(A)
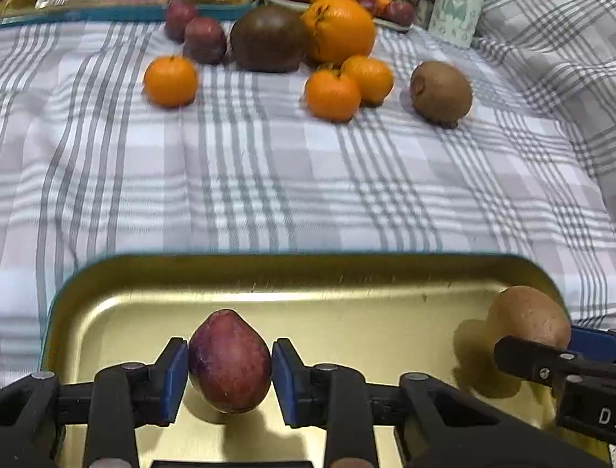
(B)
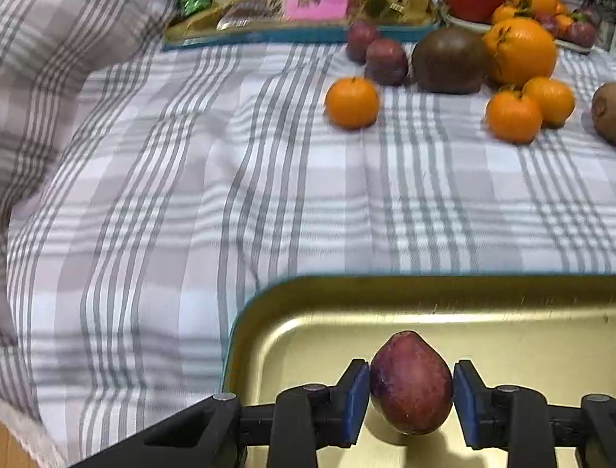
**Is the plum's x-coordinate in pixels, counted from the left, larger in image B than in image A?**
Yes.

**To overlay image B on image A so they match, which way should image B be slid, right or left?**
Left.

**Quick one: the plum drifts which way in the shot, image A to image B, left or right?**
Right.

